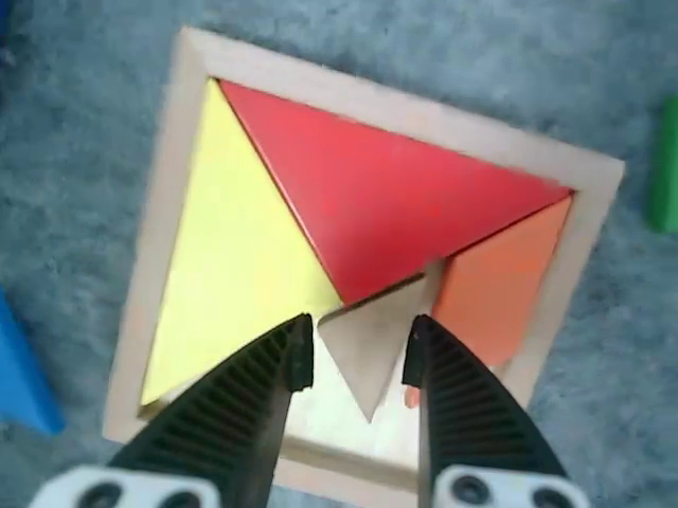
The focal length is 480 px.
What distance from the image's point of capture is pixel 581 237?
13.2cm

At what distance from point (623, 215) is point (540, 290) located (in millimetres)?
34

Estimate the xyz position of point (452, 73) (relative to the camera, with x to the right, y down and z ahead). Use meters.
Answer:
(0.029, -0.050, 0.132)

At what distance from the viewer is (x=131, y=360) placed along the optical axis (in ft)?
0.473

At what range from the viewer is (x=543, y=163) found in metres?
0.128

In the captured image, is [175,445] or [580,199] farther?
[580,199]

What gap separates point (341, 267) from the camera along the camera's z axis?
135 mm

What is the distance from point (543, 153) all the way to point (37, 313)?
157 millimetres

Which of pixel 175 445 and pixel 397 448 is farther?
pixel 397 448

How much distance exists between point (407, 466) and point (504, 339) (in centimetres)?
5.4

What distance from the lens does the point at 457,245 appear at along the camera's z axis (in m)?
0.133

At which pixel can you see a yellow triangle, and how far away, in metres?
(233, 245), 0.136 metres

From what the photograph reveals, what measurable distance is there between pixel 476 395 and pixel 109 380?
0.385ft

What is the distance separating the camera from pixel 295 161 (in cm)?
12.9

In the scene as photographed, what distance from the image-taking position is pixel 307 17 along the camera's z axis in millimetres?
130

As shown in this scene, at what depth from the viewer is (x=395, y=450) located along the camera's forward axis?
0.155 metres

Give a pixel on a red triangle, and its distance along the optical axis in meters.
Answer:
(381, 202), 0.131 meters

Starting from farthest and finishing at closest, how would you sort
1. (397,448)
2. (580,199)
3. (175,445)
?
(397,448) > (580,199) > (175,445)

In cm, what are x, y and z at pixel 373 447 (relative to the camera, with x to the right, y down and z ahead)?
(0.8, 6.2, 15.5)
